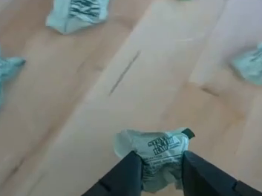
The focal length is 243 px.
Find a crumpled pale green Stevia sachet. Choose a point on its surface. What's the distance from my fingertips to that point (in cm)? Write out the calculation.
Where the fingertips would meet: pixel (166, 163), depth ~ 10.9 cm
Crumpled pale green Stevia sachet: pixel (156, 157), depth ~ 10.1 cm
Forward = object depth - fingertip depth = 10.1 - 10.9 = -0.8 cm
Right of the fingertips ~ -0.5 cm
Down from the fingertips ~ -0.4 cm
Straight-line distance = sqrt(forward**2 + right**2 + down**2) = sqrt((-0.8)**2 + (-0.5)**2 + (-0.4)**2) = 1.0 cm
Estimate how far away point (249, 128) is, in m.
0.143
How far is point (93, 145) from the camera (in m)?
0.126
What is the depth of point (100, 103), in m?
0.134
